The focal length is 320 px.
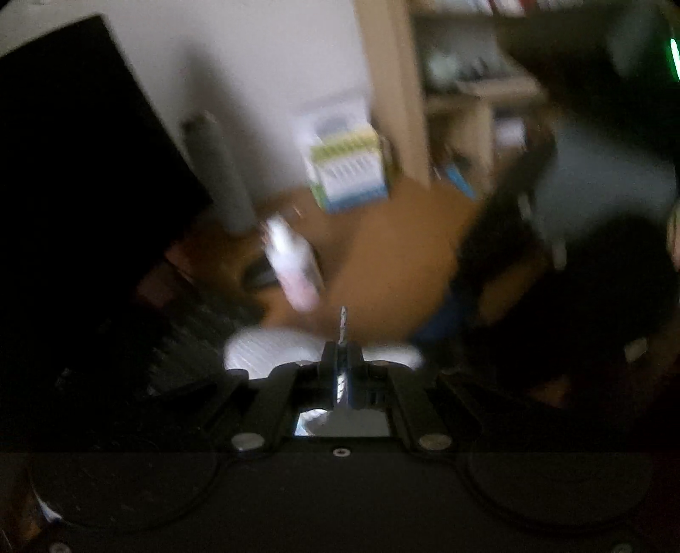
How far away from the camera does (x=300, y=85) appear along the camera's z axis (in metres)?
0.48

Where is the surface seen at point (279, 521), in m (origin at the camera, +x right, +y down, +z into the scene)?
(-0.009, 0.037, 0.037)

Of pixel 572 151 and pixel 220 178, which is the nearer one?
pixel 572 151

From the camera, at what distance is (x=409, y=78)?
0.39 metres

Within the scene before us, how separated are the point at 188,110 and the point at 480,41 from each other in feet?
1.90

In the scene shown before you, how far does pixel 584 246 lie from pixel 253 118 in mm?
538

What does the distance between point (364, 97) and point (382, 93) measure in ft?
0.14

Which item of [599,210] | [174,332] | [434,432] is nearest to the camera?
[434,432]

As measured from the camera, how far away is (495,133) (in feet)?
1.88

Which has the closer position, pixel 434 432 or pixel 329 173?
pixel 434 432

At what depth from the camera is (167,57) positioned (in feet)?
1.22

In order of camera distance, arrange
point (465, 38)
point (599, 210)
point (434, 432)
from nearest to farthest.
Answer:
point (434, 432), point (599, 210), point (465, 38)

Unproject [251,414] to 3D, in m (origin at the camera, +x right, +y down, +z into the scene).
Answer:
(-0.023, 0.034, 0.072)

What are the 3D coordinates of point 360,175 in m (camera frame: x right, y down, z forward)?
(0.027, -0.151, 0.458)

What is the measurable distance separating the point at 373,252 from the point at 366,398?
31.3 cm

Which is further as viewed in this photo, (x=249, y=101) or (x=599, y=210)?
(x=249, y=101)

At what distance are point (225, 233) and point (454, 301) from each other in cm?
47.1

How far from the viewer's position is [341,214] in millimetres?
494

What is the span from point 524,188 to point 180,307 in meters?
0.39

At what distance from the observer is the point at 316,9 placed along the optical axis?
1.310ft

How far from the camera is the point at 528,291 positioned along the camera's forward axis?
106 mm

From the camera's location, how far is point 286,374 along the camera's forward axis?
0.10 metres

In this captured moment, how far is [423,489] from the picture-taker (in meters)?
0.04
